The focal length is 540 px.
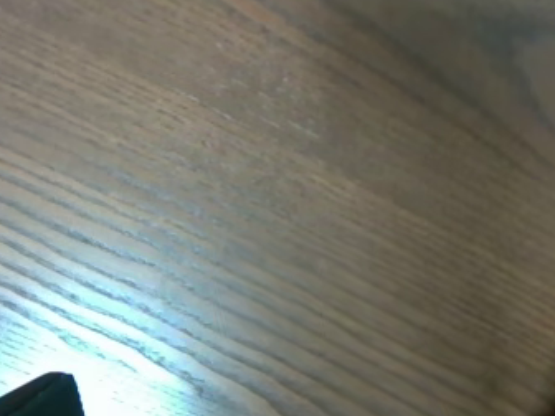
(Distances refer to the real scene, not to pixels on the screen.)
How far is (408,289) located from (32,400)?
0.797 ft

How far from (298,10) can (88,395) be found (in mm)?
233

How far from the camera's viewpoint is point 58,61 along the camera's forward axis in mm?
281

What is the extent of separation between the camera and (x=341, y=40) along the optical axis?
289 mm

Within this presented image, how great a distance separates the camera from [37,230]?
0.284 metres

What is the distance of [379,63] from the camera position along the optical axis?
0.956ft

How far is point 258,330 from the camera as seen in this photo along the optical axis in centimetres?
29.5

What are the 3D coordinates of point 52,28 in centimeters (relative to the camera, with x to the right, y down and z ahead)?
(-11.3, -9.0, 28.0)

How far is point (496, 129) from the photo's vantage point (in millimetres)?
298

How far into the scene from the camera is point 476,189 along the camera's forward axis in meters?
0.299

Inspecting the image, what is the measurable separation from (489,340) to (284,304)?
0.123 metres

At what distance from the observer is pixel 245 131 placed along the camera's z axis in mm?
289

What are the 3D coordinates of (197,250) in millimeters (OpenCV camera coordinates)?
(-42, 22, 290)

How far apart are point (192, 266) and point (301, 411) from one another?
4.01 inches

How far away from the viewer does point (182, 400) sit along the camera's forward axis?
0.965ft

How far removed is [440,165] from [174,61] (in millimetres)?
154

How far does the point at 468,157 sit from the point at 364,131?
0.204ft

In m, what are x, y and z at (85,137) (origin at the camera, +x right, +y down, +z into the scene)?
(-0.098, -0.036, 0.284)
